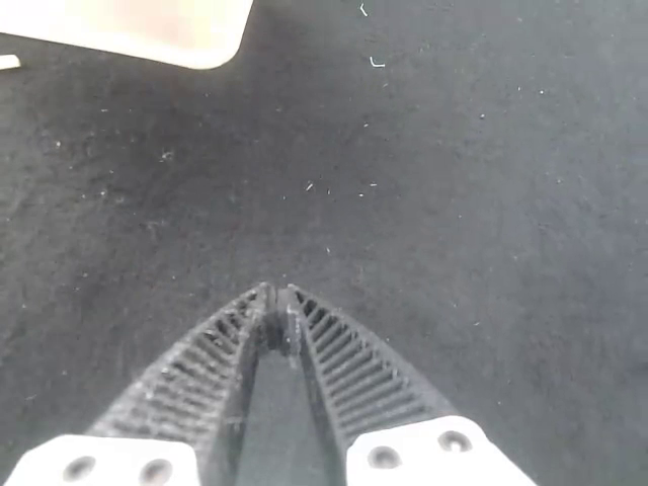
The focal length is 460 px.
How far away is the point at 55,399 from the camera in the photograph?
152mm

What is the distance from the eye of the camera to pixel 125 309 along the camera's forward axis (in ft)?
0.54

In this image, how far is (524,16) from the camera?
23.4 centimetres

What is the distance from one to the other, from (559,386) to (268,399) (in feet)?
0.34

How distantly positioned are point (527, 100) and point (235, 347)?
180 millimetres

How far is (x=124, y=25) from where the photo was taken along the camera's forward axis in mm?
204

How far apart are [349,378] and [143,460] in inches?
1.67

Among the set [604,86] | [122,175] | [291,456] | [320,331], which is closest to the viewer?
[320,331]

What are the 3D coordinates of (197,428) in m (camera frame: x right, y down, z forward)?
(-0.022, 0.036, 0.086)

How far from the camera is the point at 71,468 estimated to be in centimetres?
7.4

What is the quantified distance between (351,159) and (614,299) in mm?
116

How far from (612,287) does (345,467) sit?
0.15 m

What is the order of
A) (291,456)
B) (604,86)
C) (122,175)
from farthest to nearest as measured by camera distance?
(604,86) → (122,175) → (291,456)

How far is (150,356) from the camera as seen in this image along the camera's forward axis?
0.16 meters

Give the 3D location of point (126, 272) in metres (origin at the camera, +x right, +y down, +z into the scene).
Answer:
(-0.071, 0.013, 0.170)

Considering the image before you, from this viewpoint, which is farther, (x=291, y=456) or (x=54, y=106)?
(x=54, y=106)

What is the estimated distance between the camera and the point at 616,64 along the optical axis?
0.23 meters

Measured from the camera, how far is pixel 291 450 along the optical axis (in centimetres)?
15.1

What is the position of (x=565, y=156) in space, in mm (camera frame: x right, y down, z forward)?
(108, -35, 202)

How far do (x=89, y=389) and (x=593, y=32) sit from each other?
0.908ft

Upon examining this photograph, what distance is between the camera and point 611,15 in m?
0.24

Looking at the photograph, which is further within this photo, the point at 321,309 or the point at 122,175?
the point at 122,175

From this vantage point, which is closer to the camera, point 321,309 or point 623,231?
point 321,309
